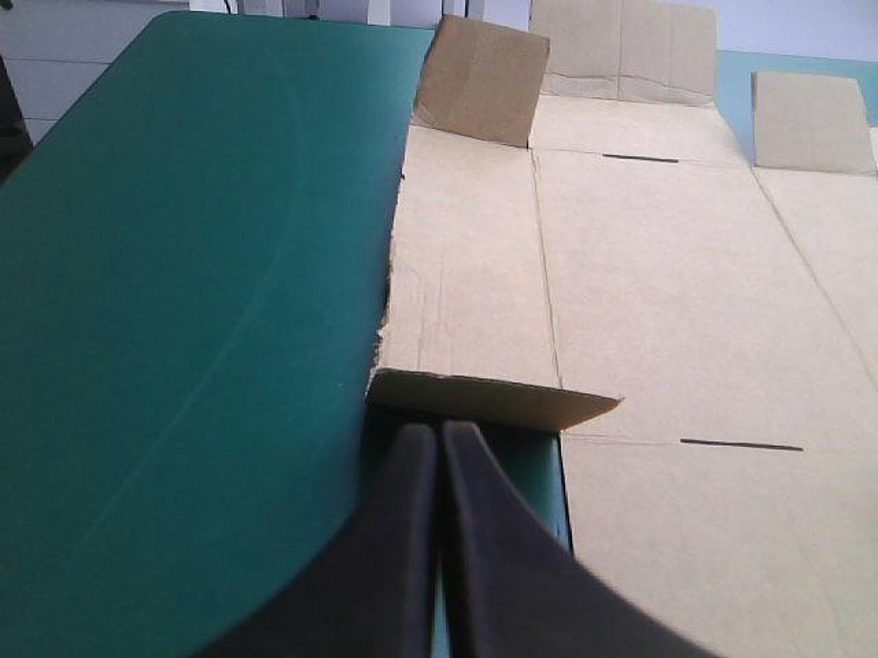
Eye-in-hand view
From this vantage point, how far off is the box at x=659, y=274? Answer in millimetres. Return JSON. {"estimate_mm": 449}
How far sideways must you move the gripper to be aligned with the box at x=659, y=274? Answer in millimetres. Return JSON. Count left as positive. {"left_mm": -150}
